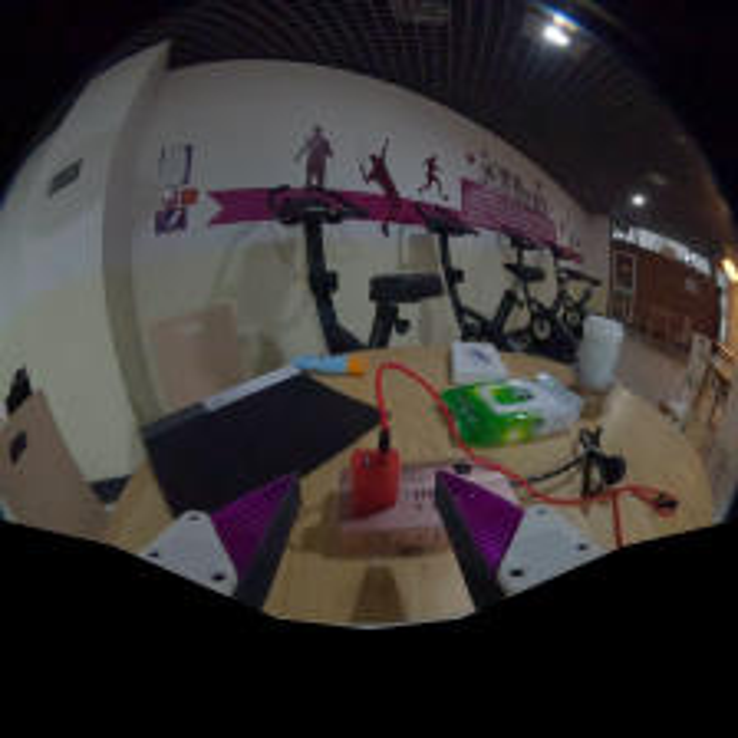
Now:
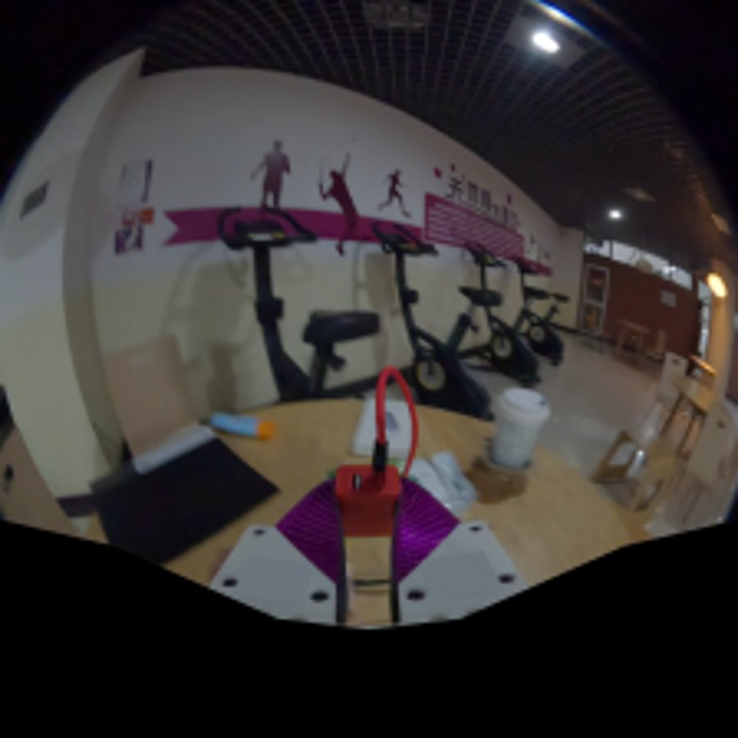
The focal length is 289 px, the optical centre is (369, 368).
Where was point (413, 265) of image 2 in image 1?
[455, 246]
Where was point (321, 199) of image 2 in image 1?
[363, 182]
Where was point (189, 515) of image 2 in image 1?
[283, 443]
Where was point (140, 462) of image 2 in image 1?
[209, 401]
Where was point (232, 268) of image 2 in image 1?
[279, 247]
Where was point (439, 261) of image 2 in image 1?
[480, 243]
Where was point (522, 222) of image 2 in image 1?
[552, 208]
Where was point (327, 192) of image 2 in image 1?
[369, 176]
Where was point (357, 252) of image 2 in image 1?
[401, 233]
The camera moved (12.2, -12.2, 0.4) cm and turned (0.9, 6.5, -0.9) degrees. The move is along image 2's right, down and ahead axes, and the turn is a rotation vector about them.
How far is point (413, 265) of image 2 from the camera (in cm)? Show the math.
Same point in image 1: (455, 246)
Lens distortion: too large to triangulate
Depth by eye ≈ 254.1 cm
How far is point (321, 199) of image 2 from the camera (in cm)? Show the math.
Same point in image 1: (363, 182)
Lens distortion: too large to triangulate
Depth by eye ≈ 177.6 cm
